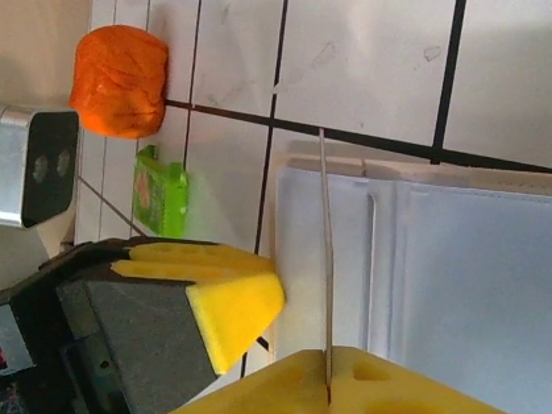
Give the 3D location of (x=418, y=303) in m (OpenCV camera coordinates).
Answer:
(0.041, 0.028, 0.150)

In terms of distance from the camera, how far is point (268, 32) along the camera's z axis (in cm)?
23.9

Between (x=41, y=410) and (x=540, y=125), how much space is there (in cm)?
17.2

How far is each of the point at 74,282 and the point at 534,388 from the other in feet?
0.484

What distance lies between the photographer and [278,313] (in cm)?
20.5

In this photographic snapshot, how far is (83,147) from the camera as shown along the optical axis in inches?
22.75

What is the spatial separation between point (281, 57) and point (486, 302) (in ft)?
0.472

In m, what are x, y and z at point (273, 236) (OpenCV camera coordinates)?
(-0.001, 0.013, 0.230)

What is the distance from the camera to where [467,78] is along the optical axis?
0.143 meters

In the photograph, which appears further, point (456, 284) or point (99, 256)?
point (99, 256)

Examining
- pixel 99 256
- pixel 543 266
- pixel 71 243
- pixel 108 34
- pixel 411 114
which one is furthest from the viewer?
pixel 71 243

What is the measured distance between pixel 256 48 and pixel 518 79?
0.480ft

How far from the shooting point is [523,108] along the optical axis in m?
0.128

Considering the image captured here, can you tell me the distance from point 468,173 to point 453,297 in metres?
0.035

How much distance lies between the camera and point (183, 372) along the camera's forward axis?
0.186 m

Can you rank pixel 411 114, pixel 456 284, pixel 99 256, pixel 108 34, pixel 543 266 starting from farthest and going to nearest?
pixel 108 34 > pixel 99 256 > pixel 411 114 > pixel 456 284 > pixel 543 266

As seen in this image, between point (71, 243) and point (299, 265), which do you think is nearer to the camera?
point (299, 265)

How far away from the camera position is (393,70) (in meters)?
0.169

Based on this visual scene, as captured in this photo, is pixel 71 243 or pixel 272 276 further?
pixel 71 243

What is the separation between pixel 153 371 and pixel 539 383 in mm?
126

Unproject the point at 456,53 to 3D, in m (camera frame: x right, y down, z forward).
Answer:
(0.052, -0.045, 0.146)

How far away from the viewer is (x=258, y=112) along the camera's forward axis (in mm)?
246

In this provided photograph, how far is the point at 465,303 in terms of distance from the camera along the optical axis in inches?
5.33
